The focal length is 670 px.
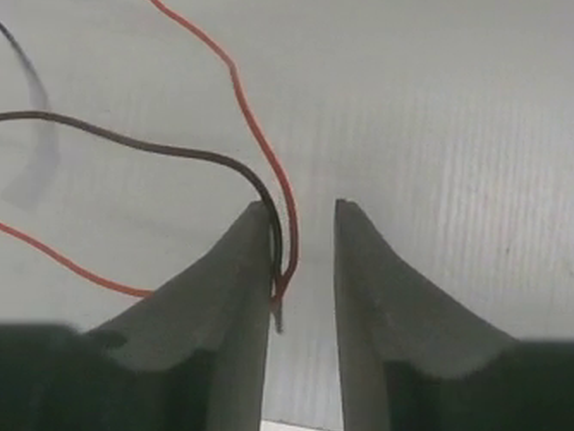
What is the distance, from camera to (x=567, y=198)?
29.1 cm

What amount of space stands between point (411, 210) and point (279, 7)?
4.25 inches

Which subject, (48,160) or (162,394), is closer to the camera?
(162,394)

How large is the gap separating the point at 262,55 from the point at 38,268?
140 millimetres

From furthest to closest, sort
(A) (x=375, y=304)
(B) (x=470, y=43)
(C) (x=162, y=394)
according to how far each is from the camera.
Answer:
(B) (x=470, y=43), (A) (x=375, y=304), (C) (x=162, y=394)

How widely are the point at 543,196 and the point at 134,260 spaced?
0.182m

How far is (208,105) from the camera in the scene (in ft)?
0.992

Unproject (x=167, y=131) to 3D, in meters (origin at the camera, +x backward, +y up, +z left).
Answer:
(-0.304, 0.039, 0.053)

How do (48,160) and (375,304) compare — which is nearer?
(375,304)

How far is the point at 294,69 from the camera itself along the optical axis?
29.8 cm

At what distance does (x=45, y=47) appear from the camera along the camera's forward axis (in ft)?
1.012

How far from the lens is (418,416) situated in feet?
0.163

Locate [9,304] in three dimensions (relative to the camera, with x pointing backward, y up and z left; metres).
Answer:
(-0.315, -0.039, 0.125)

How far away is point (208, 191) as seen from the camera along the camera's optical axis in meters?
0.304

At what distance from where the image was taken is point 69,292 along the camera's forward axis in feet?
1.023

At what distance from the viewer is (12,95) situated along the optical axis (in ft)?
1.020

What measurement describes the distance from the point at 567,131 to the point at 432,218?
2.76 inches

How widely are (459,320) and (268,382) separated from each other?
227mm

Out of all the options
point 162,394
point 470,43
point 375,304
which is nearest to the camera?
point 162,394

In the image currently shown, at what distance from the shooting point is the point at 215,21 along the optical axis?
0.986ft

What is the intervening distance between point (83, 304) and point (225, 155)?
0.093 meters

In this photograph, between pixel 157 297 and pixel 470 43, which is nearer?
pixel 157 297

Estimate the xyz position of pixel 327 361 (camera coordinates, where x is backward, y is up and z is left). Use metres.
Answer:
(-0.303, -0.062, -0.018)
